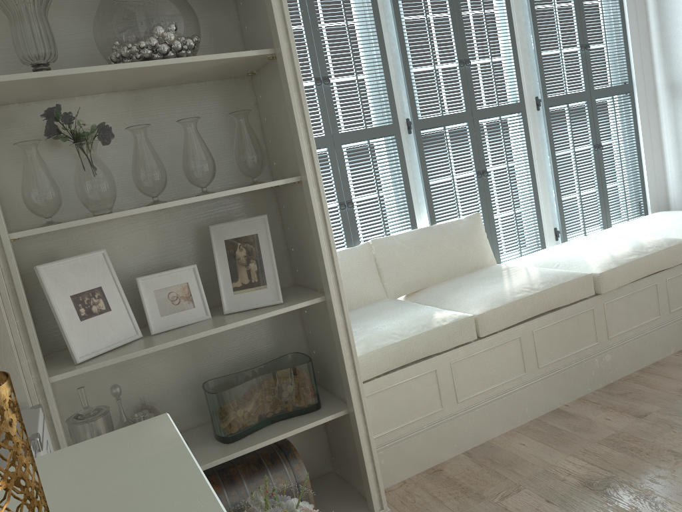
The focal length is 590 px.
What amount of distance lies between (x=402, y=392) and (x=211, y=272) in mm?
1018

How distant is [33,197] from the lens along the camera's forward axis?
5.63 feet

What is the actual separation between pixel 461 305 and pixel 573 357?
0.67 m

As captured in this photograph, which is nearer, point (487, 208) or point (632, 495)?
point (632, 495)

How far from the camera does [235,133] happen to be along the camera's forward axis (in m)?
2.02

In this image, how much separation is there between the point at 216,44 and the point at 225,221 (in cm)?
63

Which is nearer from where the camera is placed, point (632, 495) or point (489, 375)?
point (632, 495)

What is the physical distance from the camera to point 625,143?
169 inches

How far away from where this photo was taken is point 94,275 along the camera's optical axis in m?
1.84

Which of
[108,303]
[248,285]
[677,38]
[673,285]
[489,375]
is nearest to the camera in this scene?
[108,303]

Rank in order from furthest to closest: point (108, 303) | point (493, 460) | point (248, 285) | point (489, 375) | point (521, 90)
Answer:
point (521, 90)
point (489, 375)
point (493, 460)
point (248, 285)
point (108, 303)

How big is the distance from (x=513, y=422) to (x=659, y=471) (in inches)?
27.2

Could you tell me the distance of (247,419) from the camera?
6.52 feet

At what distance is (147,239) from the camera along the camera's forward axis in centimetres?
205

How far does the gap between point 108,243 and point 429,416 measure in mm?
1562

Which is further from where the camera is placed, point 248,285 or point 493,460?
point 493,460

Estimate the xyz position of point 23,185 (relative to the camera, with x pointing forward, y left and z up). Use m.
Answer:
(1.72, 0.93, 0.21)

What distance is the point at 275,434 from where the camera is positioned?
6.43 ft

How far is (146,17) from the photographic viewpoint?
1.71 metres

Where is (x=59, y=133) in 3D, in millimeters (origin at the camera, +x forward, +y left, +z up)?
(1795, 855, 373)

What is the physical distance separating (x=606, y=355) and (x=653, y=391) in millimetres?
277

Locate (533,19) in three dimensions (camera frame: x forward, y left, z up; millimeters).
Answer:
(3772, -1231, 1512)

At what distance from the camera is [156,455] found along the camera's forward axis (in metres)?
0.51
